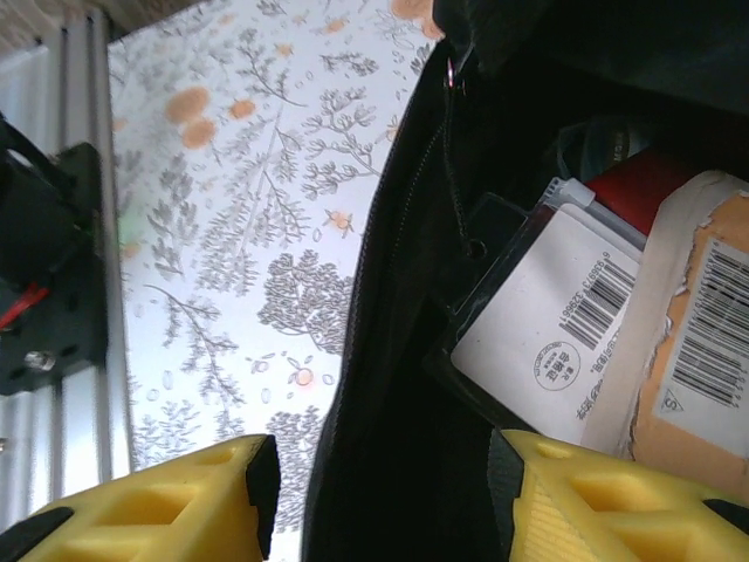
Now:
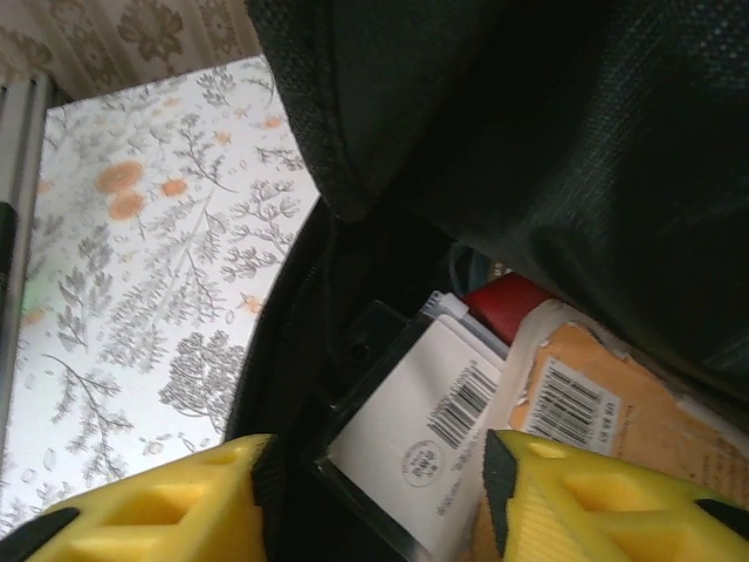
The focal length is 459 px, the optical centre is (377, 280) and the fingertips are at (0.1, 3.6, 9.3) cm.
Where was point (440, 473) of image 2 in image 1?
[578, 375]
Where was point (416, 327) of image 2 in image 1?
[536, 219]
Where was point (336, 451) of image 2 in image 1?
[459, 356]
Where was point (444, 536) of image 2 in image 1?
[586, 441]
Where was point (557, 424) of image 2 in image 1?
[725, 314]
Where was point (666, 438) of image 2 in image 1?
out of view
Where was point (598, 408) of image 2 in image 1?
out of view
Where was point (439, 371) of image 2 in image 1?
[567, 266]
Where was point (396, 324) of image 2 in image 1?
[514, 217]
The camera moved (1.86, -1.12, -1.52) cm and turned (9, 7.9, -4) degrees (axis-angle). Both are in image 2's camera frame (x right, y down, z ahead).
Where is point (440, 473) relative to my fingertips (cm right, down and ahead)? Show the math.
In image 1: (578, 375)
Lens distortion: small
Corrected for the turn = (578, 375) rotated by (-9, -7.9, 4) degrees = (504, 459)
Shift in x = 504 - 440 = 64 px
Pixels from centre = 504 - 377 = 127 px
Depth = (focal length * move right - pixels from centre * move ahead) / shift = (459 * 1.86 - 127 * (-1.52)) / 64 = (853.74 - (-193.04)) / 64 = 1046.78 / 64 = 16.4 cm
Right of the camera = (x - centre x) * depth / focal length = (440 - 377) * 16.4 / 459 = 2.3 cm
Down from the camera = (y - centre y) * depth / focal length = (473 - 280) * 16.4 / 459 = 6.9 cm
Offset = (right, down, depth) - fingertips = (2.3, 6.9, 16.4) - (0.1, 3.6, 9.3) = (2.2, 3.3, 7.1) cm
Between the fingers? no
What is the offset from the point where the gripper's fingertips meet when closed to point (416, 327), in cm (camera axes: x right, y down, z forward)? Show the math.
In image 1: (536, 219)
Lens distortion: small
Corrected for the turn = (536, 219) rotated by (-9, -7.9, 4) degrees = (468, 301)
Shift in x = 468 - 416 = 52 px
Pixels from centre = 468 - 377 = 91 px
Depth = (focal length * move right - pixels from centre * move ahead) / shift = (459 * 1.86 - 91 * (-1.52)) / 52 = (853.74 - (-138.32)) / 52 = 992.06 / 52 = 19.1 cm
Right of the camera = (x - centre x) * depth / focal length = (416 - 377) * 19.1 / 459 = 1.6 cm
Down from the camera = (y - centre y) * depth / focal length = (327 - 280) * 19.1 / 459 = 2.0 cm
Offset = (right, down, depth) - fingertips = (1.6, 2.0, 19.1) - (0.1, 3.6, 9.3) = (1.5, -1.6, 9.8) cm
Between the fingers? no
